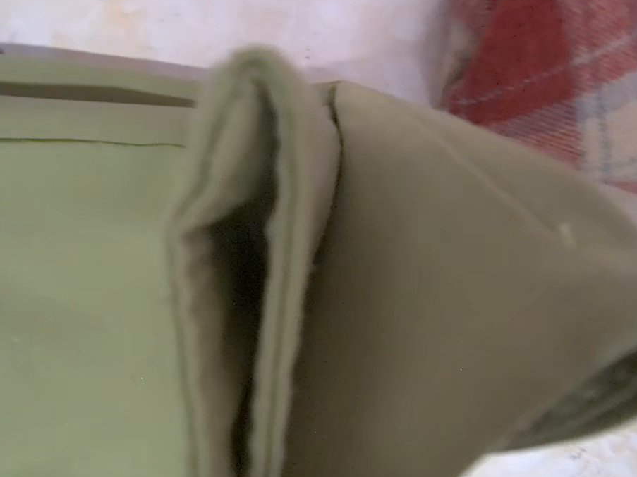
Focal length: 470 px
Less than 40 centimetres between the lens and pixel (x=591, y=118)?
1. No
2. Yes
2
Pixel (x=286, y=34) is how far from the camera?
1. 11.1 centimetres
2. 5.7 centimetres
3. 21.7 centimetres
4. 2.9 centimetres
3
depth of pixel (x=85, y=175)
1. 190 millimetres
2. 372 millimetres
1
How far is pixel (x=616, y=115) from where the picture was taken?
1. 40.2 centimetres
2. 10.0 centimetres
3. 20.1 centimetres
3
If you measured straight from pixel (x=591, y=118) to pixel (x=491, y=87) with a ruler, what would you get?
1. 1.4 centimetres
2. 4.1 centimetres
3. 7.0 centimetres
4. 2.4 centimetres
2
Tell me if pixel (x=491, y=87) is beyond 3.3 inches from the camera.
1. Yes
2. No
1
